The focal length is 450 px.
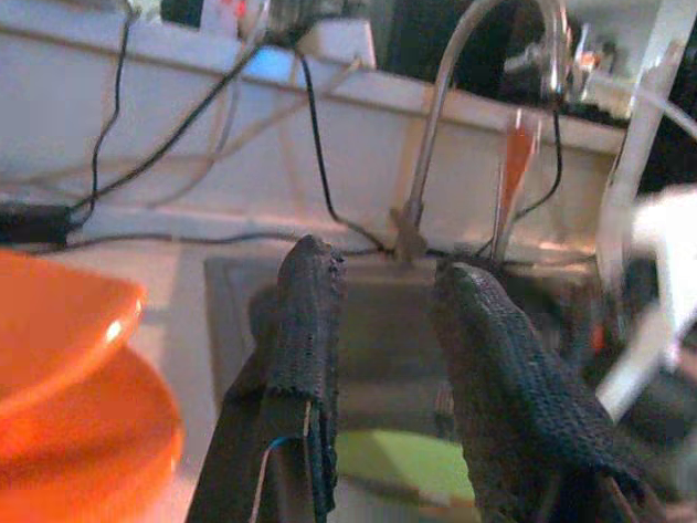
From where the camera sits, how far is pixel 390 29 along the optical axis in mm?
627

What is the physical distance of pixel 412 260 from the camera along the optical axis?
612mm

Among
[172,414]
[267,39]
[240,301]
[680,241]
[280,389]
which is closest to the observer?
[280,389]

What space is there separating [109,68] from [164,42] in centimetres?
6.1

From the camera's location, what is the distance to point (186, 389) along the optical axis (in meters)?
0.271

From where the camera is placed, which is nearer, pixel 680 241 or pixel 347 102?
pixel 680 241

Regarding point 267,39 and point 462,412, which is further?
point 267,39

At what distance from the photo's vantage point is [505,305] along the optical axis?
0.079 metres

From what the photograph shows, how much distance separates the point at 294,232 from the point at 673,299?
0.467 metres

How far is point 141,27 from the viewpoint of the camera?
1.446 ft

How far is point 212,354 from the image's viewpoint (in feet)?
1.031

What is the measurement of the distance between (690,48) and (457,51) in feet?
0.975

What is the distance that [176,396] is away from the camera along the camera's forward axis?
0.860 feet

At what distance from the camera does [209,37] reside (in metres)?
0.464

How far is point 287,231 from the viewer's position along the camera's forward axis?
1.896ft

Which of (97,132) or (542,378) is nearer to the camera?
(542,378)

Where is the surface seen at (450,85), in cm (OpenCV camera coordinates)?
(12.8, -21.9, 55.2)

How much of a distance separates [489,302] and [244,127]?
0.487 m

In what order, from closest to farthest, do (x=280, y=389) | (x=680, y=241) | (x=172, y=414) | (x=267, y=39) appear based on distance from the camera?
(x=280, y=389) → (x=680, y=241) → (x=172, y=414) → (x=267, y=39)

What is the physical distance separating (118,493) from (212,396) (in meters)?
0.091

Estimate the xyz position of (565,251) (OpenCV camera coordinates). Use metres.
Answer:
(0.373, -0.016, 0.754)

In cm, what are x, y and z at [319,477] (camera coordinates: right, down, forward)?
(-0.4, 2.9, 5.9)

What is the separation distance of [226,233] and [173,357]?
0.875 feet
